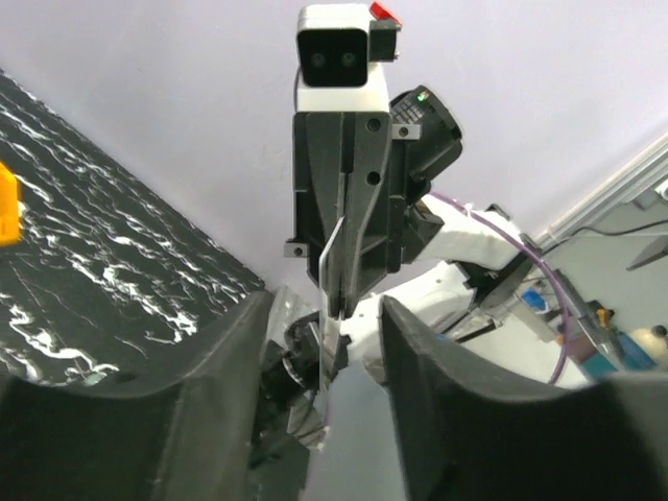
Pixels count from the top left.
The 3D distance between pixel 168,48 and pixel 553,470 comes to 0.802 m.
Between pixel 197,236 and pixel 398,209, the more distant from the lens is pixel 197,236.
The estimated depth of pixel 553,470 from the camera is 0.042 m.
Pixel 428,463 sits 0.078 m from the camera.
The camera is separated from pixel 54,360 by 0.400 m.
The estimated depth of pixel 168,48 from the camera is 0.689 m.
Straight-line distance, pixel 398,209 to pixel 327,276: 0.082 m.
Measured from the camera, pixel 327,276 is 0.202 m away.
